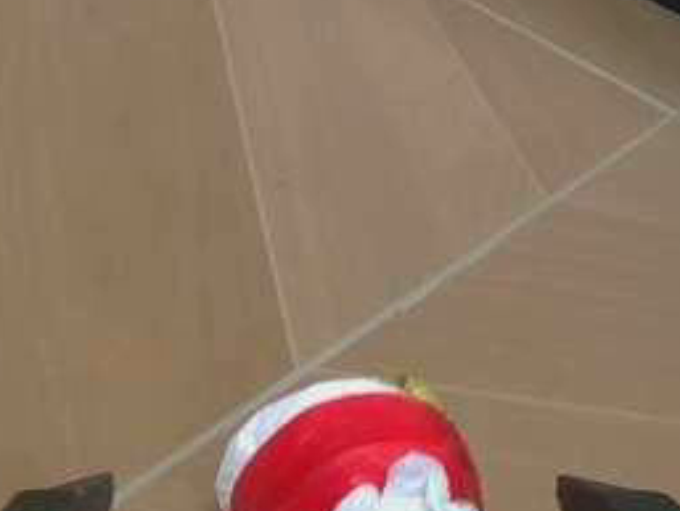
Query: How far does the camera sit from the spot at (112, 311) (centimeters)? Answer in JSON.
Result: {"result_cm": 29.1}
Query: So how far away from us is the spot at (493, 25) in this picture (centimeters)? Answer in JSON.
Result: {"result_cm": 63.2}
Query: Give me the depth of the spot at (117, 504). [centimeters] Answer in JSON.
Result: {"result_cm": 23.6}
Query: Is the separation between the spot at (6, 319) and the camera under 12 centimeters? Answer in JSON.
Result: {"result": false}
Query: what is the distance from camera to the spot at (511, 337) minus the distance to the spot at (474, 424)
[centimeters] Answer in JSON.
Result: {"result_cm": 4.7}
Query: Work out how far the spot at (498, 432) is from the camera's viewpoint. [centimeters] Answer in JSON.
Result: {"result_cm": 30.8}
